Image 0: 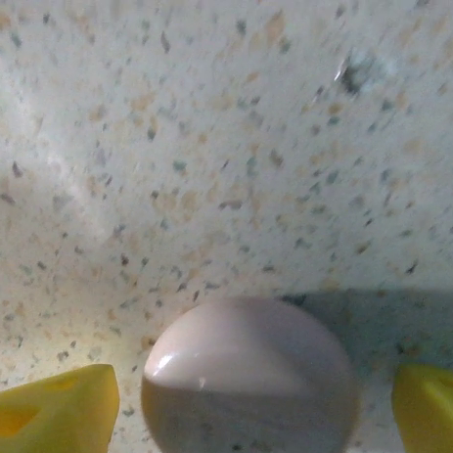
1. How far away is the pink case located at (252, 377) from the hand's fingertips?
I'd put it at 2cm.
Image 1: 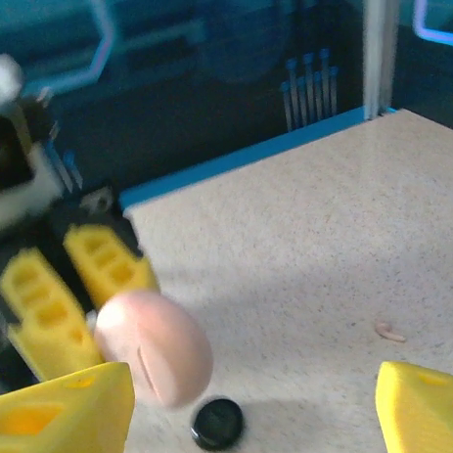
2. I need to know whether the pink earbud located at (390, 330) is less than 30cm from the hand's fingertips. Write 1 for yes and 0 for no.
0
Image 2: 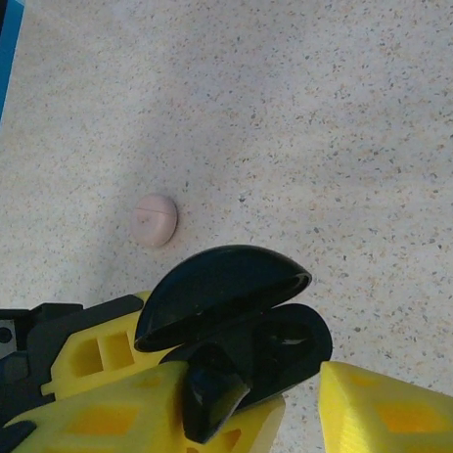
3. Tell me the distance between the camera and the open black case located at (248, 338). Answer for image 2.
10cm from the camera.
